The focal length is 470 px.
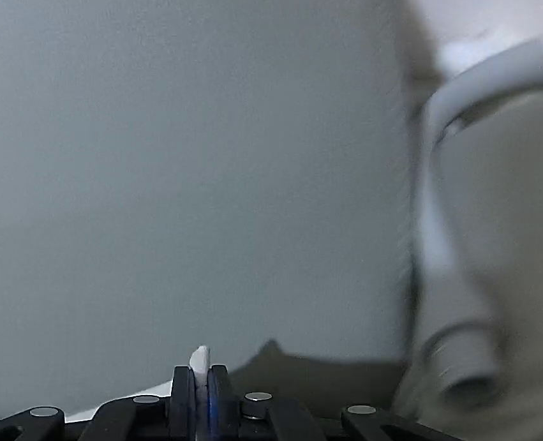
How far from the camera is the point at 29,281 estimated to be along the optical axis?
21.3 centimetres

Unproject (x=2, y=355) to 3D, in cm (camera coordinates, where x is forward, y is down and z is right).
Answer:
(21.8, 7.2, -14.4)

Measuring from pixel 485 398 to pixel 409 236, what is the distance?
0.308 ft

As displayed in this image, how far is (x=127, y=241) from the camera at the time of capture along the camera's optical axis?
0.706 feet

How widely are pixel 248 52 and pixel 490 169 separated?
0.146 meters

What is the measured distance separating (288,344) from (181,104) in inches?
5.00

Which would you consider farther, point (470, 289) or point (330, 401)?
point (330, 401)

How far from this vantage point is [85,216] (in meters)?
0.211

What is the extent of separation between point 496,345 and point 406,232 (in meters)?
0.077

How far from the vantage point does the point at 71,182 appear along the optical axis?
0.681ft

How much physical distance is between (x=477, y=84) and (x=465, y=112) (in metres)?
0.028

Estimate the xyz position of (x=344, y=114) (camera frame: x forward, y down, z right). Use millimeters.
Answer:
(223, -51, 36)

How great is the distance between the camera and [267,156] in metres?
0.218

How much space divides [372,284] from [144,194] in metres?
0.120

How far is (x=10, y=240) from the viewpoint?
0.684ft

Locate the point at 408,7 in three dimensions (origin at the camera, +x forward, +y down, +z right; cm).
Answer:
(34.0, -17.0, 11.3)

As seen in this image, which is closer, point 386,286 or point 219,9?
point 219,9

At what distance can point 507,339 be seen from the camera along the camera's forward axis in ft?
0.603

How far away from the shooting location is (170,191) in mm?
214

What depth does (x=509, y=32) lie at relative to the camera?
0.359 m

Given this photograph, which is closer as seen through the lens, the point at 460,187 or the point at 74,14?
the point at 74,14
